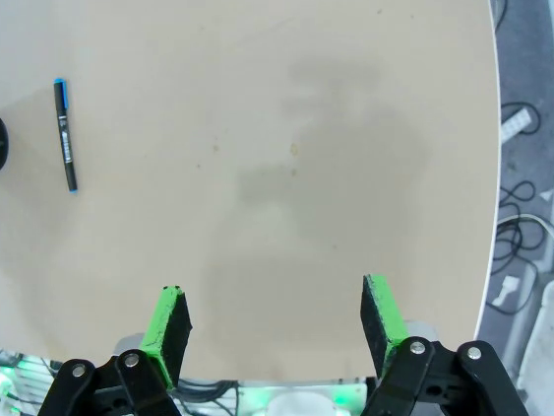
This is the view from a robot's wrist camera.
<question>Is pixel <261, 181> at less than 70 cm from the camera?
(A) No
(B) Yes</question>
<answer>B</answer>
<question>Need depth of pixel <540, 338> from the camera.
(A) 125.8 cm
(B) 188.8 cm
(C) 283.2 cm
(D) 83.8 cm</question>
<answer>A</answer>
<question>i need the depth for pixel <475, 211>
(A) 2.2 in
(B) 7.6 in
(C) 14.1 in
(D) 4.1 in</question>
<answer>C</answer>
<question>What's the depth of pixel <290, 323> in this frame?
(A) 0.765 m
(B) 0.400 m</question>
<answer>B</answer>
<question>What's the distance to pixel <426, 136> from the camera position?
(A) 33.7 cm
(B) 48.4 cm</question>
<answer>A</answer>
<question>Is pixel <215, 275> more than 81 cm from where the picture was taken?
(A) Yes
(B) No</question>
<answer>B</answer>
